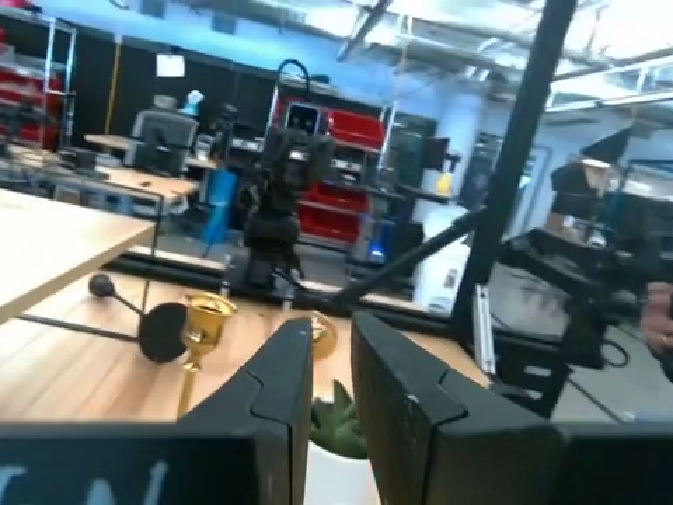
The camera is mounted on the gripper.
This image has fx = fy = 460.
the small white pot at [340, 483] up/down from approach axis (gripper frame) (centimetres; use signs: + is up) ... -19.1
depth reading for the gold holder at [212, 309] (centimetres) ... 27.4
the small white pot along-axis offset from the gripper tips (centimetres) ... 13.7
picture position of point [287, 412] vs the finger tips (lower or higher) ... lower
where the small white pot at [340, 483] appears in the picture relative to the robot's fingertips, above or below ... below
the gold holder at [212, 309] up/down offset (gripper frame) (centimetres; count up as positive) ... -6.8
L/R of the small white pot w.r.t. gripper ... right
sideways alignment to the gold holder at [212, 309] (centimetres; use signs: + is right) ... -5.9
